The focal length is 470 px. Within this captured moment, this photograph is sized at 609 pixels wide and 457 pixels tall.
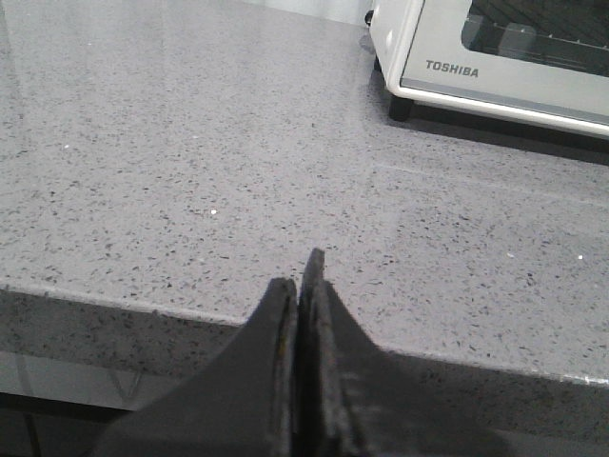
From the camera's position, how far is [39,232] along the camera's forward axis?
0.663 ft

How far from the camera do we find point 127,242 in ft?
0.677

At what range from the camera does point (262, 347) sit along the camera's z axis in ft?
0.271

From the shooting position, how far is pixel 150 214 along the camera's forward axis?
0.742ft

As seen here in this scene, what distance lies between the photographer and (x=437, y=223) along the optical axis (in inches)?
10.43

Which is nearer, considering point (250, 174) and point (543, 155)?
point (250, 174)

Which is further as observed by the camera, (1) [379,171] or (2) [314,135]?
(2) [314,135]

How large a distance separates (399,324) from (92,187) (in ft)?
0.536

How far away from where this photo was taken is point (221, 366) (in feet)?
0.247

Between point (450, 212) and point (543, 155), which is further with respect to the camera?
point (543, 155)

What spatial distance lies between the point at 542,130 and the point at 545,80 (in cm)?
5.4

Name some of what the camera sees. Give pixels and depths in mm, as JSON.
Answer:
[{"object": "oven", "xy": [495, 67], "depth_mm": 352}]

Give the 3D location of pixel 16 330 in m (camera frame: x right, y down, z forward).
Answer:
(-0.113, 0.048, 0.183)

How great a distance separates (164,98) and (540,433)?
30.9 centimetres

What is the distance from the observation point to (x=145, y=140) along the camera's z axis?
0.288 m

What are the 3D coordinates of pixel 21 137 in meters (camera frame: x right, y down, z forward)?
(-0.161, -0.039, 0.266)

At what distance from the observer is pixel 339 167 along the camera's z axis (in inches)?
11.96

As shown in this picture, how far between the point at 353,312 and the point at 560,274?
0.402 feet
